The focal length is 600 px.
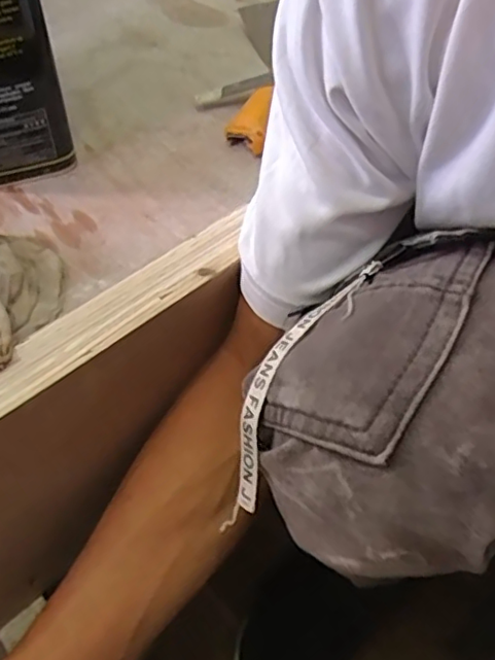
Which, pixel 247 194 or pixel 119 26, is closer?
pixel 247 194

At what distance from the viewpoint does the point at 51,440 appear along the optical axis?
12.63 inches

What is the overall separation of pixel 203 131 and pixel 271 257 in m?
0.244

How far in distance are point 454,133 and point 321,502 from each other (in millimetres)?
154

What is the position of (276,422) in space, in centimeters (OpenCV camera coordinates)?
(1.1, 3.6, 24.4)

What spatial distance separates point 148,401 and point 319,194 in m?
0.164

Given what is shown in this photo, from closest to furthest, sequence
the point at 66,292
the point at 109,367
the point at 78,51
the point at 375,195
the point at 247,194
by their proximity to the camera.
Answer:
the point at 375,195
the point at 109,367
the point at 66,292
the point at 247,194
the point at 78,51

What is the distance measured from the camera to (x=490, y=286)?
0.804 feet

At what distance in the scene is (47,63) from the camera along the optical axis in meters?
0.408

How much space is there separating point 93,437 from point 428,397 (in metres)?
0.208

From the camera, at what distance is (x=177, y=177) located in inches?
18.33

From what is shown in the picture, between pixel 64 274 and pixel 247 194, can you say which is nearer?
pixel 64 274

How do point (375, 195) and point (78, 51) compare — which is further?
point (78, 51)

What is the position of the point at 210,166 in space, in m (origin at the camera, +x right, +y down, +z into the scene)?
(-0.030, -0.133, 0.477)

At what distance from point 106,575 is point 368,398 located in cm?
19.6

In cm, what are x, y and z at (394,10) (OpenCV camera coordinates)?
(5.6, -12.3, 23.0)

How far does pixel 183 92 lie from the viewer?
55.4 centimetres

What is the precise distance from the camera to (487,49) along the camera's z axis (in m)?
0.221

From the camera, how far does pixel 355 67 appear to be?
0.246 meters

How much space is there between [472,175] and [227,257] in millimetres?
141

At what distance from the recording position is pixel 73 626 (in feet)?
1.038

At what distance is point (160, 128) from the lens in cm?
51.4

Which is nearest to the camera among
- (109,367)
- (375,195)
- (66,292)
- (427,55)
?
(427,55)
